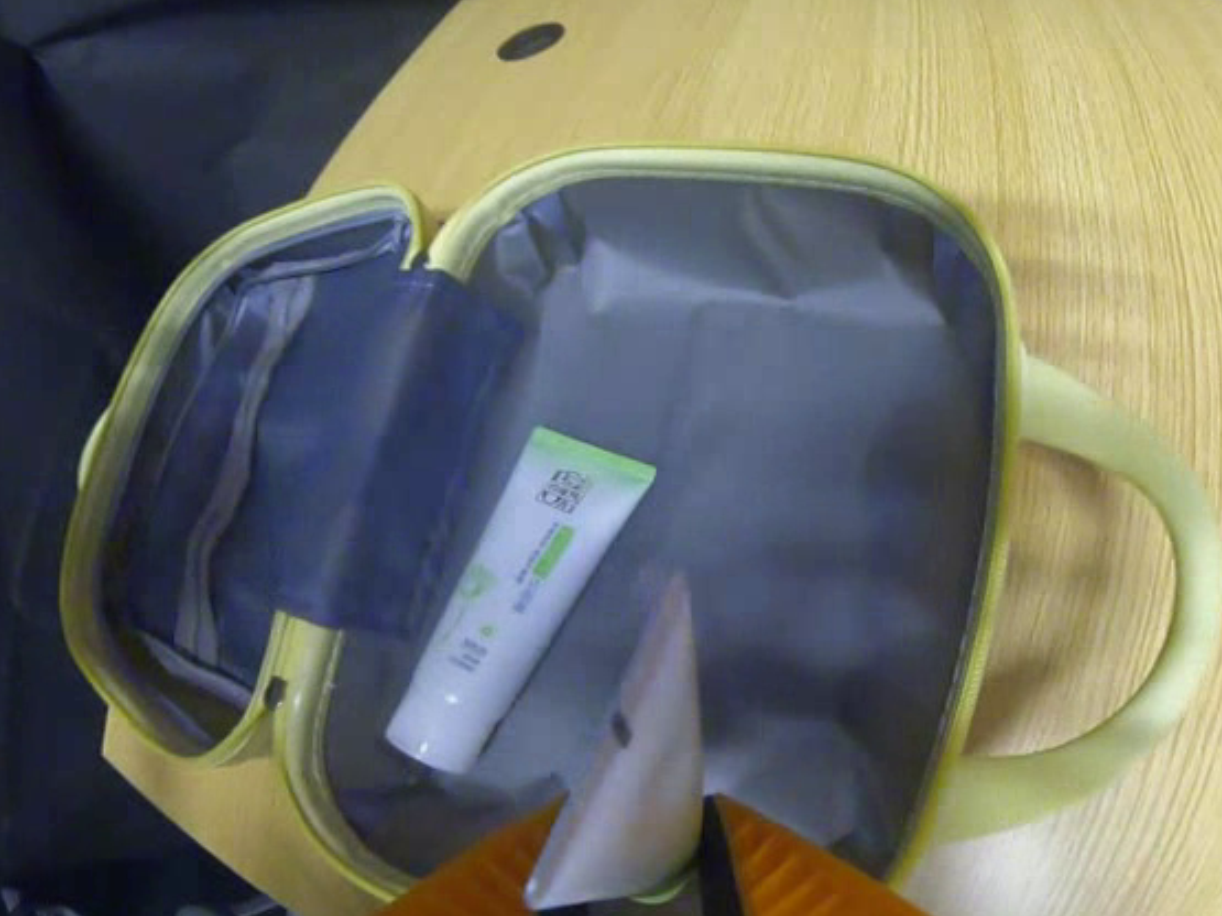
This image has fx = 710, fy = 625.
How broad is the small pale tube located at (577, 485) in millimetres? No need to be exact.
45 mm
